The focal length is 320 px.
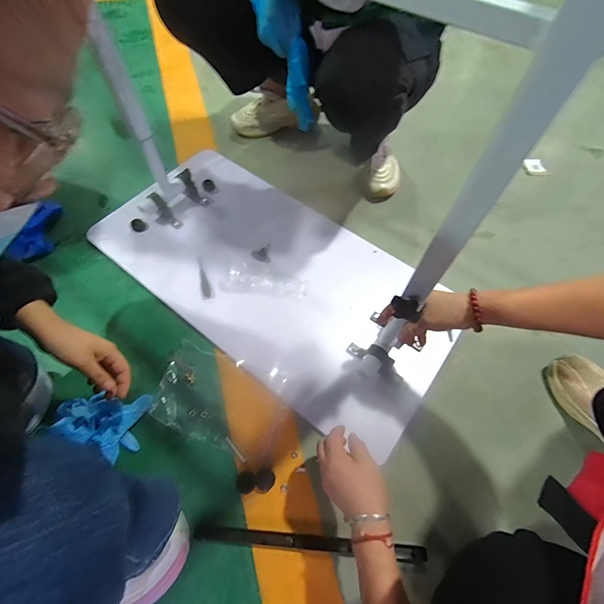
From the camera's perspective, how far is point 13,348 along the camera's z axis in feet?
1.50

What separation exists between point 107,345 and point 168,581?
0.33 m

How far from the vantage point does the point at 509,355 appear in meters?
0.61

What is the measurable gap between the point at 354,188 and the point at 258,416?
583 mm

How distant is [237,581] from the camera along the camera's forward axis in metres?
0.45

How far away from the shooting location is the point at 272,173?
2.803 feet

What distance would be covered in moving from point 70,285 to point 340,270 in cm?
55.6

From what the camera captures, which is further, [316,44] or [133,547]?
[316,44]

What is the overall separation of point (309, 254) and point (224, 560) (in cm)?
54.8

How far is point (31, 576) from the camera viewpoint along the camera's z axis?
15.3cm

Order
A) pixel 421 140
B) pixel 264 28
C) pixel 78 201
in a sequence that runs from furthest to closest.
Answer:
pixel 421 140 > pixel 78 201 > pixel 264 28

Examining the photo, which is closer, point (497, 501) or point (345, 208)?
point (497, 501)

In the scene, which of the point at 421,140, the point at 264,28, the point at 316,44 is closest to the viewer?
the point at 264,28

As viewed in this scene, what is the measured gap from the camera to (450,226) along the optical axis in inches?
11.77

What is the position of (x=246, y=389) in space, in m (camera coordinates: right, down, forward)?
(-0.098, 0.155, 0.565)

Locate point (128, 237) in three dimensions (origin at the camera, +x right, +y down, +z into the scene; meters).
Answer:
(-0.382, -0.142, 0.698)

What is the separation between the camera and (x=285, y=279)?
661 millimetres

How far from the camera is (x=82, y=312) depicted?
62.5 cm

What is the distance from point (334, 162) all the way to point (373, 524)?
0.77 m

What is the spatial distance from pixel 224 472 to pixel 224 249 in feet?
1.40

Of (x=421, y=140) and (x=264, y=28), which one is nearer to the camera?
(x=264, y=28)

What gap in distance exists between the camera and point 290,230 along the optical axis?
722 millimetres

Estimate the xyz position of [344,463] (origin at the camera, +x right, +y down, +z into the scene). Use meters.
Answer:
(0.052, 0.200, 0.393)
